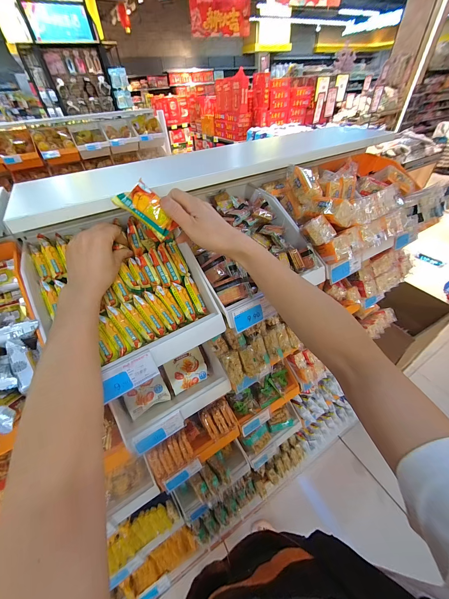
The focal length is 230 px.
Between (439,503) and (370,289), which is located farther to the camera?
(370,289)

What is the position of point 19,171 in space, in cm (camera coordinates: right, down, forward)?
(-133.4, -83.6, 147.2)

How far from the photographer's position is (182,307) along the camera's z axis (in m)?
0.366

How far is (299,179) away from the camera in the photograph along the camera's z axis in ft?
1.449

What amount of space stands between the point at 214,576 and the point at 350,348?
526 mm

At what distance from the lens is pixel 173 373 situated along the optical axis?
0.507 meters

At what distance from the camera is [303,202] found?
0.439 metres

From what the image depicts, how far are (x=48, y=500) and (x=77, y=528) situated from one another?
30mm

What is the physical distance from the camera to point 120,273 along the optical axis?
0.368 metres

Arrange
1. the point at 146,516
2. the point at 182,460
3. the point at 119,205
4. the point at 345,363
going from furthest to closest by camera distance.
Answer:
1. the point at 146,516
2. the point at 182,460
3. the point at 119,205
4. the point at 345,363

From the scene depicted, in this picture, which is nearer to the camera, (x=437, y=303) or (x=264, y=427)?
(x=264, y=427)

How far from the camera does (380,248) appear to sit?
1.531ft

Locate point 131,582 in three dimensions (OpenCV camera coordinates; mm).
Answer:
(-262, 793, 634)

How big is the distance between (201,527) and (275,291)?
0.805 meters

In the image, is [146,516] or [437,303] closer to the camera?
[146,516]

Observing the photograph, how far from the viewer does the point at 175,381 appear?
1.638 feet

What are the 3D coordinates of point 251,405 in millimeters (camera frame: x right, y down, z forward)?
(74, 285, 608)

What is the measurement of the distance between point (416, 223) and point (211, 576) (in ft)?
2.573

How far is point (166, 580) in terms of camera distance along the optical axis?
0.656 metres

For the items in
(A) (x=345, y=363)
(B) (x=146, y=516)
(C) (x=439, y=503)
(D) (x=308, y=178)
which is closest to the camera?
(C) (x=439, y=503)

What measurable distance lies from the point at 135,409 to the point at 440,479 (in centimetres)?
46.5

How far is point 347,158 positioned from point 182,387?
2.191 feet

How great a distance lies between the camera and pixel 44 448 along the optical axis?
17.6 cm
